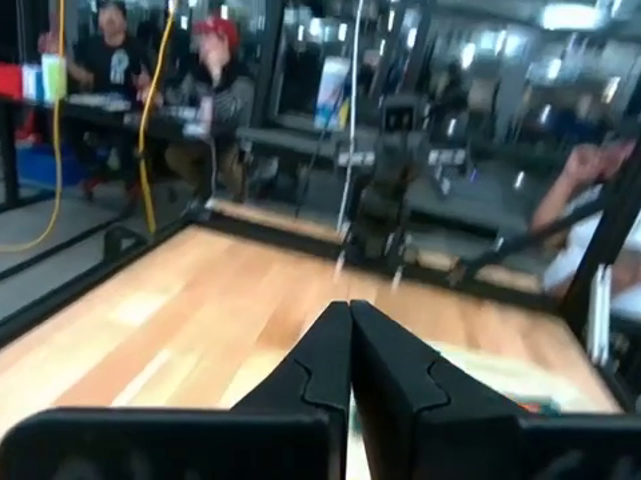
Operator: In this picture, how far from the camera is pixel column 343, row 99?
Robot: around 1552mm
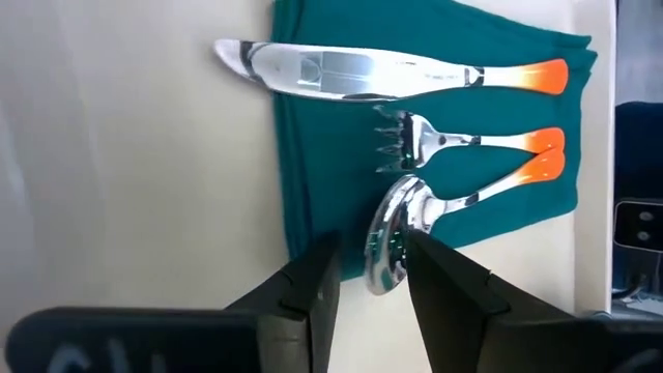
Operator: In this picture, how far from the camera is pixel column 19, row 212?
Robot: around 75mm
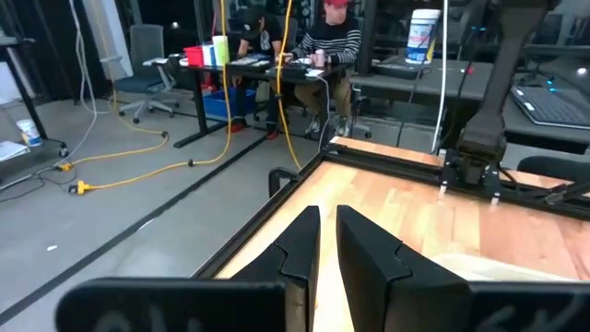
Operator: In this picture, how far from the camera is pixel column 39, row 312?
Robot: around 1396mm
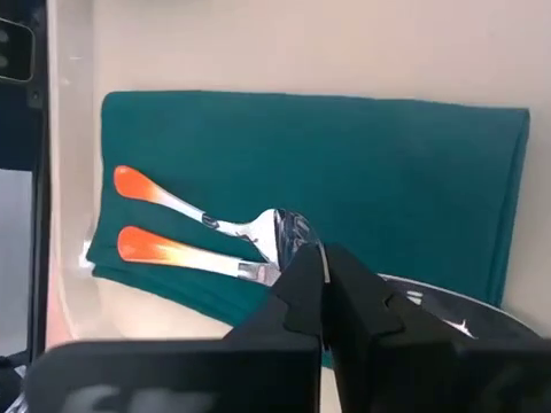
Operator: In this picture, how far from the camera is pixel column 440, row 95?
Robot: around 141mm
